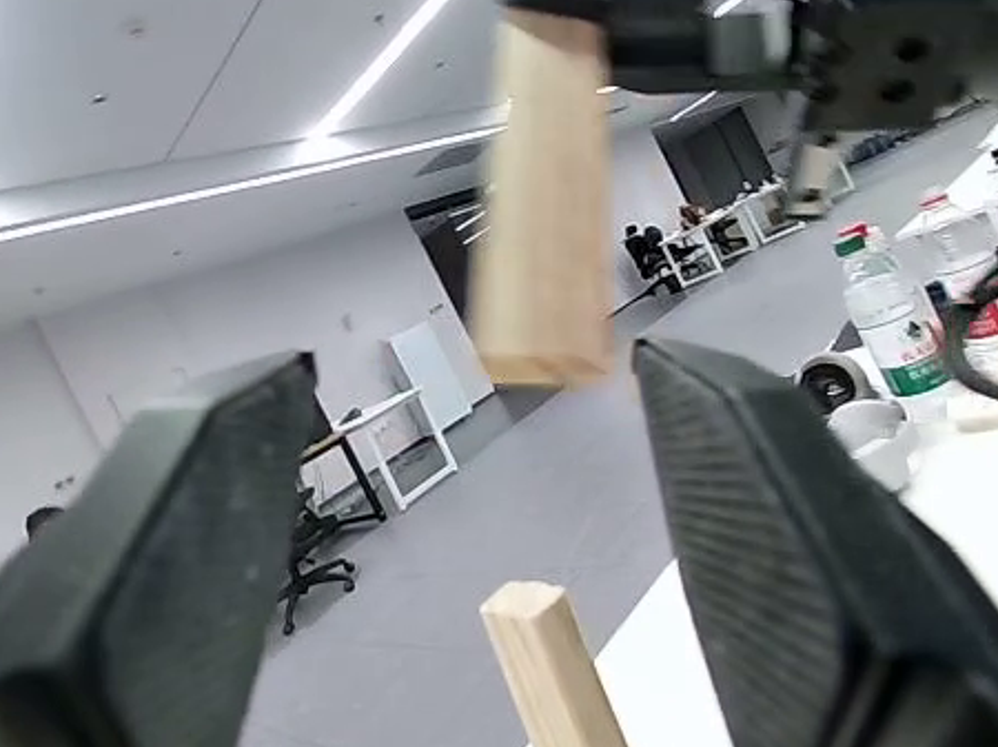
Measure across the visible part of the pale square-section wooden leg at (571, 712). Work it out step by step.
Actual span ≈ 3.2 cm
Edge pixels: (528, 731), (606, 699)
Span in pixels = √((606 − 528)² + (731 − 699)²) = 84 px
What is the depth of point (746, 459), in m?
0.069
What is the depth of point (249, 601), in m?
0.081
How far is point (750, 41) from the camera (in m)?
0.222
